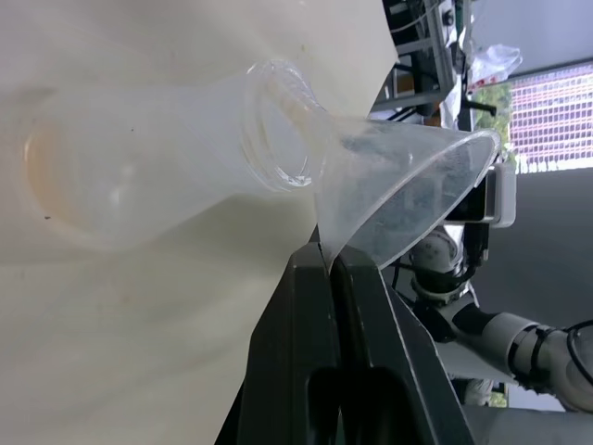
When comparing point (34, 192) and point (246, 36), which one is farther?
point (246, 36)

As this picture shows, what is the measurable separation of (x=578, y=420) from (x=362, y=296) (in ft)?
1.235

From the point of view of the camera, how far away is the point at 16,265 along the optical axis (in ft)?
0.497

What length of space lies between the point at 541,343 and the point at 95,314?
386 millimetres

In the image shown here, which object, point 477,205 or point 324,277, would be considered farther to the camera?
point 477,205

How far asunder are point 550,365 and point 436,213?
1.073 feet

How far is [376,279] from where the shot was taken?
0.071m

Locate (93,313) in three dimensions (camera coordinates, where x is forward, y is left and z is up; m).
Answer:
(0.179, 0.100, -0.045)

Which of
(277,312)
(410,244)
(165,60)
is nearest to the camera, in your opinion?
(277,312)

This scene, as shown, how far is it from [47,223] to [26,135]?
0.039 meters

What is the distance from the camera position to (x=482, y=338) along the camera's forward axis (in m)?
0.391

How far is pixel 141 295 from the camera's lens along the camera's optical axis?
201 millimetres

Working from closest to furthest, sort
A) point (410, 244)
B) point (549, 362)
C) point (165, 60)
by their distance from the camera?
1. point (410, 244)
2. point (165, 60)
3. point (549, 362)

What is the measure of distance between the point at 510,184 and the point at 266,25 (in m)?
0.222

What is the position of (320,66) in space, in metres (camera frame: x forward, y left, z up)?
(0.365, -0.024, 0.158)

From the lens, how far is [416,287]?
1.423 ft

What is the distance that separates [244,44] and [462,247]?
0.273 metres

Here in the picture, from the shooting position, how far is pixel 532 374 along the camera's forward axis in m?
0.349

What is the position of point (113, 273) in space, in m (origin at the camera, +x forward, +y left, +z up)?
(0.186, 0.094, -0.026)

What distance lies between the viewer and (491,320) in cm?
39.5

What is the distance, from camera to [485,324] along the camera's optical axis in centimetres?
39.4

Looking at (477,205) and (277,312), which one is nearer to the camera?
(277,312)

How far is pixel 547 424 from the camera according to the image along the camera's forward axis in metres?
0.317
